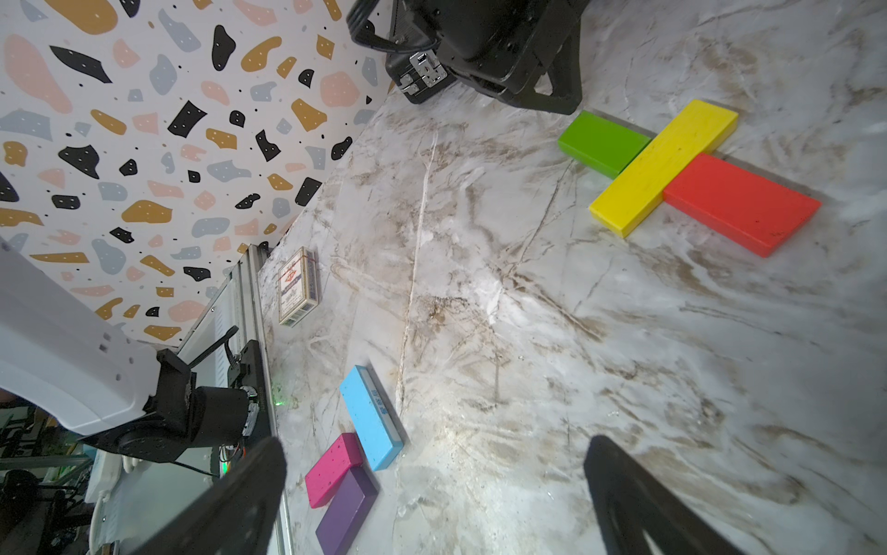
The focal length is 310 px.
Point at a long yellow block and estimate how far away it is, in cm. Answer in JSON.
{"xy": [700, 128], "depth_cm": 19.4}
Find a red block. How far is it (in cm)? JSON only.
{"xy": [750, 209], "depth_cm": 16.7}
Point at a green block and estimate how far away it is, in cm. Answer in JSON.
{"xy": [605, 145], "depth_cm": 22.8}
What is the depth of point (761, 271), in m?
0.17
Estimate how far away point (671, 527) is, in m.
0.06
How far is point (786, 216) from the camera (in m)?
0.16
